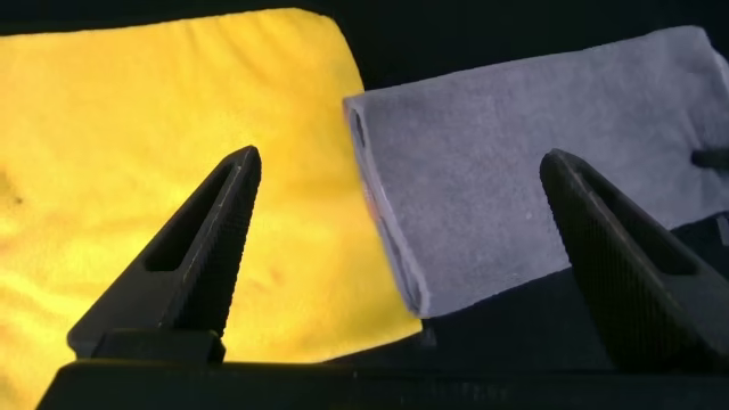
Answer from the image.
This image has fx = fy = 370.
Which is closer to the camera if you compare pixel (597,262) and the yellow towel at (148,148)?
pixel (597,262)
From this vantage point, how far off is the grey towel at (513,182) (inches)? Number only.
11.9
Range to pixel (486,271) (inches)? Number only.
11.2
